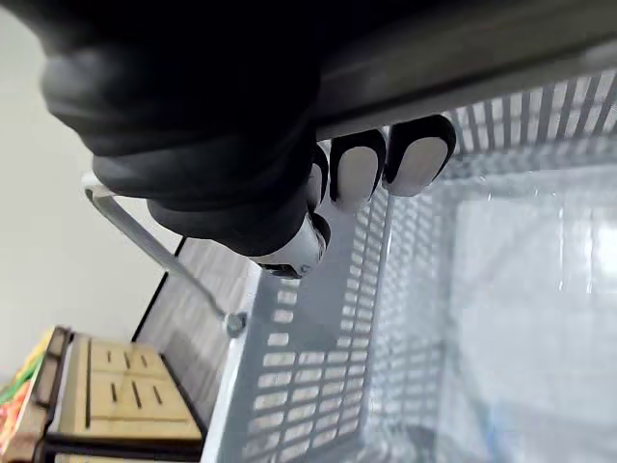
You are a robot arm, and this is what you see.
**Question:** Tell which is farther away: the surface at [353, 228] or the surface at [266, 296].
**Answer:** surface at [353, 228]

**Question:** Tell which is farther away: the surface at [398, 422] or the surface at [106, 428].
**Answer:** surface at [106, 428]

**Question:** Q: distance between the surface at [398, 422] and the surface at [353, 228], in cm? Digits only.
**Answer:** 18.1

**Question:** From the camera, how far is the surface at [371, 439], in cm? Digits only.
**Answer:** 26.1

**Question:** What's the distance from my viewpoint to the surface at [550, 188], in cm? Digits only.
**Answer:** 24.0

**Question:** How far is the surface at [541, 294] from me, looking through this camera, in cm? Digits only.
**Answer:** 23.4

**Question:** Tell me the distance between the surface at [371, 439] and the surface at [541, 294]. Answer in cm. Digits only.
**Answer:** 19.0

